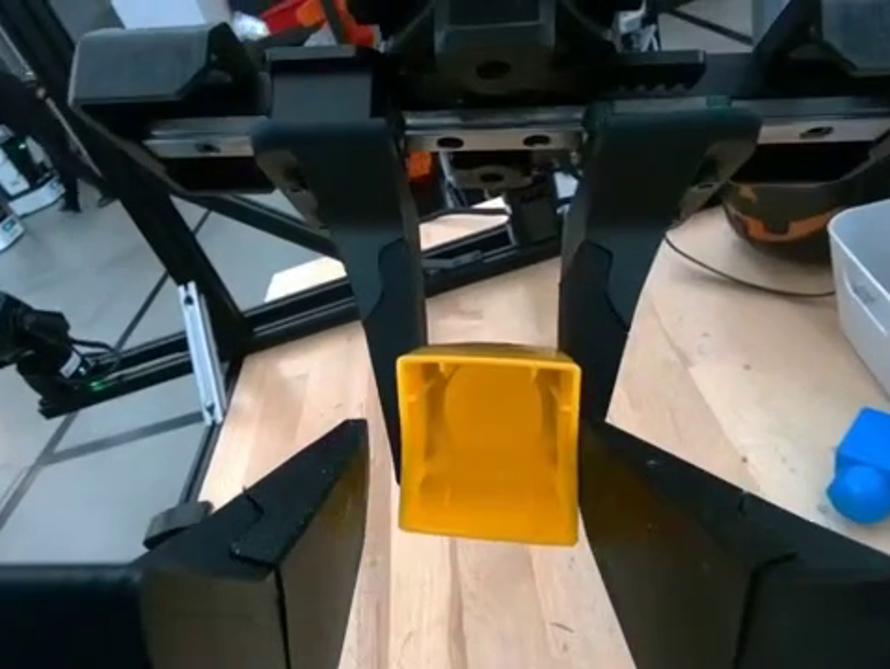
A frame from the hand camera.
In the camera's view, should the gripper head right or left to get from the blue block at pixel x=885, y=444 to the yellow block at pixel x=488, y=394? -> left
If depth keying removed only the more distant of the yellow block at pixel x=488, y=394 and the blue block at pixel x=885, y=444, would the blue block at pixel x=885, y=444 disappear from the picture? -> yes
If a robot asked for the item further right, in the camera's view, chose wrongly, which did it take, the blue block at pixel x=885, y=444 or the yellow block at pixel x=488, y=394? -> the yellow block
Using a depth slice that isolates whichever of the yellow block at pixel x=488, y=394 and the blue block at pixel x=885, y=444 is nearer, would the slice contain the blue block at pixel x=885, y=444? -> no
